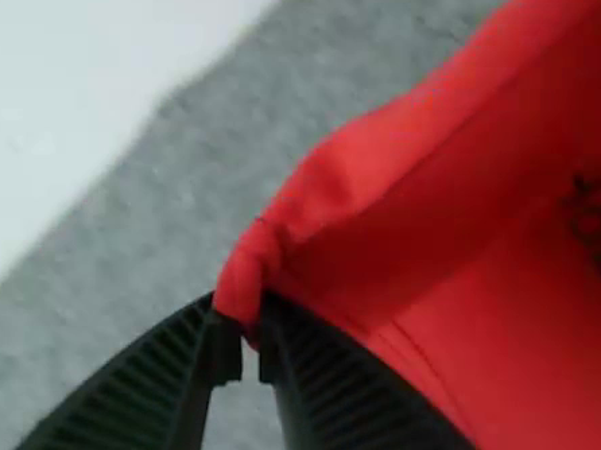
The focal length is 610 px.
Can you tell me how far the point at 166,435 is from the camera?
89 millimetres

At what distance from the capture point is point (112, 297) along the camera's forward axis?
317mm

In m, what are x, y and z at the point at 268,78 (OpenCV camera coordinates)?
(-0.015, -0.070, 0.287)

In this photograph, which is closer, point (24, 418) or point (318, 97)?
point (318, 97)

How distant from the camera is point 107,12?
1.088ft

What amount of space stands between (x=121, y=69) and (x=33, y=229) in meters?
0.113

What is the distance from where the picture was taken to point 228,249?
28.0cm

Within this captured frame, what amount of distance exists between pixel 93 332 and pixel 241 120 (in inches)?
5.37

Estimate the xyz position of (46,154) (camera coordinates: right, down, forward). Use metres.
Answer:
(-0.153, -0.043, 0.362)

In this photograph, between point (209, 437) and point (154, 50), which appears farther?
point (154, 50)

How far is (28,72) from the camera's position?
357 millimetres

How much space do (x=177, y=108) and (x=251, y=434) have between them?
0.167 meters

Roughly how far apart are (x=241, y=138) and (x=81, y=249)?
0.393 feet

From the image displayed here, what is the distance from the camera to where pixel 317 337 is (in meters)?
0.115

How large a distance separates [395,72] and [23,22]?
23.7 cm

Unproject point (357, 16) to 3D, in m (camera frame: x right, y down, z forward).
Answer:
(0.025, -0.092, 0.267)

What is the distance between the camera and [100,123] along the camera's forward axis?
34.6 centimetres

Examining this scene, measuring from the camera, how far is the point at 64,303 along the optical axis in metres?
0.336

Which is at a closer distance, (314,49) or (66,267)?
(314,49)

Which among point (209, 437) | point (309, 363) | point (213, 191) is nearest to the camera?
point (309, 363)

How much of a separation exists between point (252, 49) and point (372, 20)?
0.214 feet

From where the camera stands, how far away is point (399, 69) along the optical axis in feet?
0.821

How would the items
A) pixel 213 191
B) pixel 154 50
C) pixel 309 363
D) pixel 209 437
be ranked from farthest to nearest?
pixel 154 50 → pixel 213 191 → pixel 209 437 → pixel 309 363
